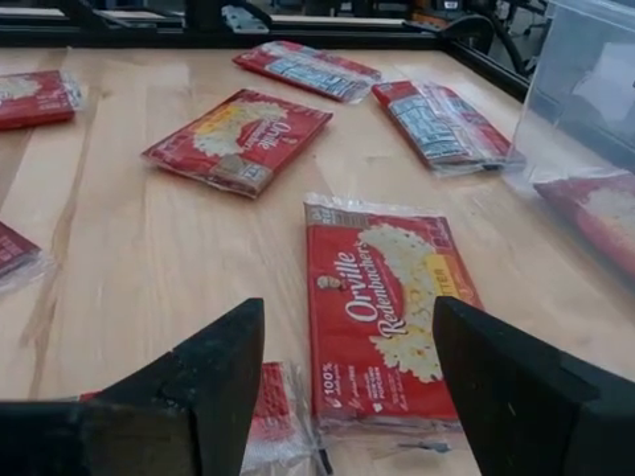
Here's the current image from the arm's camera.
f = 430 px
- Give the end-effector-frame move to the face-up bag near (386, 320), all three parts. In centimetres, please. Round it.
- Should be 3 cm to the right, 6 cm down and 10 cm forward.
